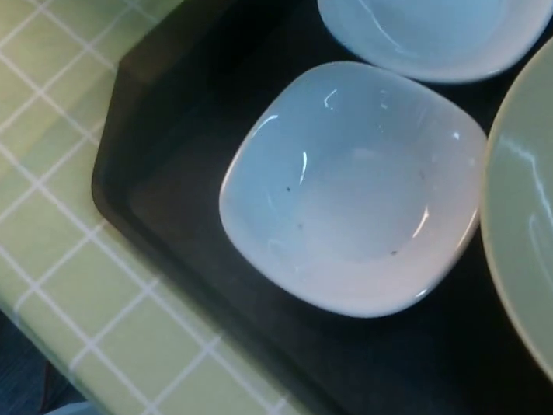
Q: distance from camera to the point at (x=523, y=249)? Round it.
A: 31 centimetres.
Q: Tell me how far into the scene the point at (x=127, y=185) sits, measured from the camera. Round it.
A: 42 centimetres.
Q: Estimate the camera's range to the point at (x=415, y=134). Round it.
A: 37 centimetres.
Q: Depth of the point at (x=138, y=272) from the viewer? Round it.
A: 40 centimetres.
